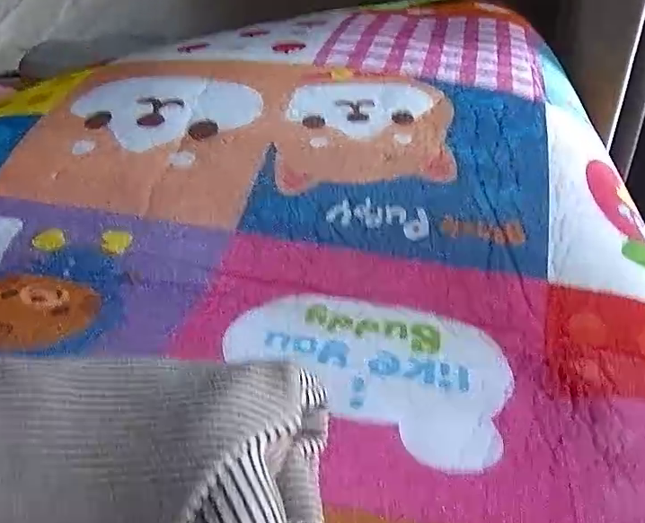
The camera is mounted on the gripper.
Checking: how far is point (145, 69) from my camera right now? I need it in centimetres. 54.3 cm
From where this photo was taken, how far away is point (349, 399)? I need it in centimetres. 30.1 cm
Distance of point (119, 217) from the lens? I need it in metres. 0.418 m
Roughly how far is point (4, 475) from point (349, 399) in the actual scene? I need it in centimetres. 16.1 cm
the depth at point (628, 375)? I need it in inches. 13.0 in
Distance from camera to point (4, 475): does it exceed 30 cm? no
